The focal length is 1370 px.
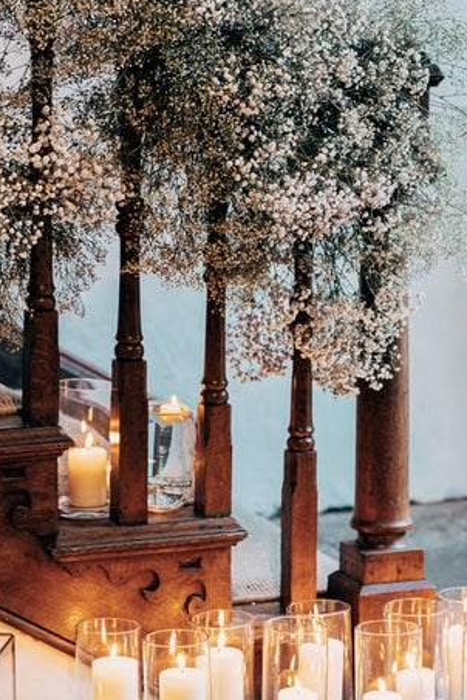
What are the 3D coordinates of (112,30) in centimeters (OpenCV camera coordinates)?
(-19, -51, 220)

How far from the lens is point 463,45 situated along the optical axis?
95.9 inches

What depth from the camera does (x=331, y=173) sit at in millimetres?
2282

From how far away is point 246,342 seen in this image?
245 cm

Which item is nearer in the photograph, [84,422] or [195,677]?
[195,677]

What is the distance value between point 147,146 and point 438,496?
2.75 meters

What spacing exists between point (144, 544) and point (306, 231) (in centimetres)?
62

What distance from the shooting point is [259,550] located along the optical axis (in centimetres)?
291

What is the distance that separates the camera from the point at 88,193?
7.33ft

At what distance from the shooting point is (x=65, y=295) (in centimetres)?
246

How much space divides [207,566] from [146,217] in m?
0.64

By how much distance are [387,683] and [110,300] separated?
2.29 metres

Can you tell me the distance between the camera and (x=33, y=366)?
2352mm

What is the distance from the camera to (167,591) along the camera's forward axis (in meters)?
2.47

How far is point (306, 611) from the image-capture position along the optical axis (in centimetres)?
243

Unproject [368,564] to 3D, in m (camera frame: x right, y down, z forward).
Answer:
(0.25, 0.40, 2.56)

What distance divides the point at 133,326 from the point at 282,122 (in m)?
0.44

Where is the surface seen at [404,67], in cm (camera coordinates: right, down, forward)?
(29, -48, 233)

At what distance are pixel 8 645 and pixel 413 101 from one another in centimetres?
115
